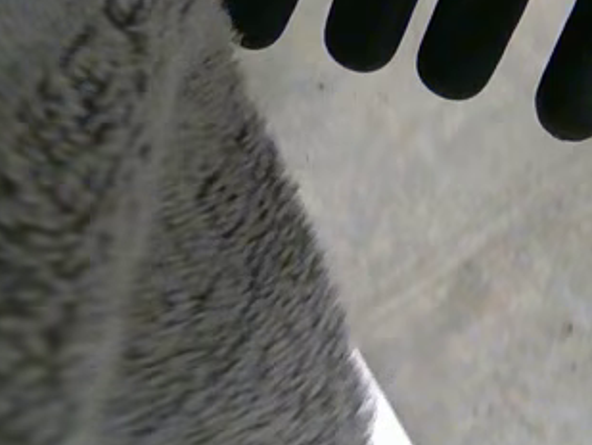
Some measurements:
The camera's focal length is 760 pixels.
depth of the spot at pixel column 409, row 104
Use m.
0.664 m.
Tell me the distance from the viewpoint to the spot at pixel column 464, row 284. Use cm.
61.2 cm.
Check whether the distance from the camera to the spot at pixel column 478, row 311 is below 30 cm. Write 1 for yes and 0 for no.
0
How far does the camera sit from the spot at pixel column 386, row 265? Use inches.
25.5 in.
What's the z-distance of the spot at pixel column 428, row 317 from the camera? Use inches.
24.5 in.
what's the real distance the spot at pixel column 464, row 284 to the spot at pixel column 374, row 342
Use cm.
9.1 cm.
